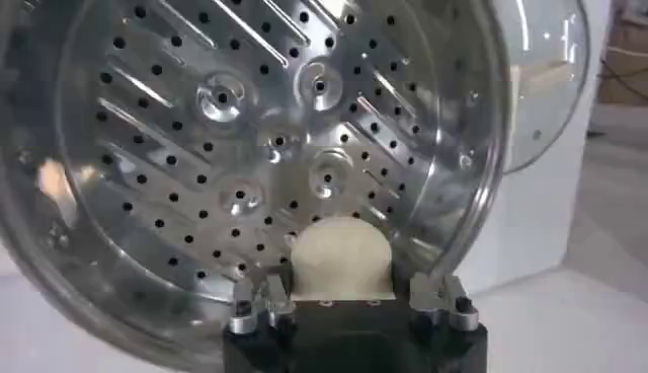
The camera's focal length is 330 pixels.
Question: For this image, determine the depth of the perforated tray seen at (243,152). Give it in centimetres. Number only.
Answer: 24.6

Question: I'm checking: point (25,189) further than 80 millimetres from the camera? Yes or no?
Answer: yes

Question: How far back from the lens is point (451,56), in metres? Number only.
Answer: 0.241

